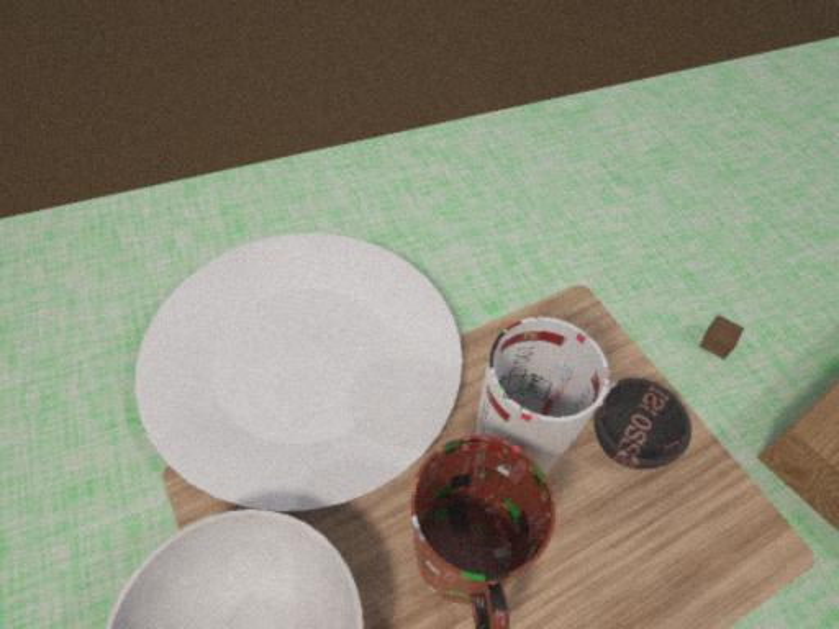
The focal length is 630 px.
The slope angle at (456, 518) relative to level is 0°.
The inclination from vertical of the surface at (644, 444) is 90°.
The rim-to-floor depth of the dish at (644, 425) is 23 millimetres.
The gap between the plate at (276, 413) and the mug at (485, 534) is 29 millimetres.
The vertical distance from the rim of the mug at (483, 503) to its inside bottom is 89 millimetres.
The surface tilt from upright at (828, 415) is 90°.
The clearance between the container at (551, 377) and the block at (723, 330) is 145 millimetres.
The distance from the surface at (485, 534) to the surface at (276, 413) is 167 millimetres.
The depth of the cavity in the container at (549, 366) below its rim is 101 millimetres.
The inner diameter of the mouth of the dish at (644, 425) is 59 millimetres.
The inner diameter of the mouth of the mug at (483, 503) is 72 millimetres.
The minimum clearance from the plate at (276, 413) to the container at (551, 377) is 19 millimetres.
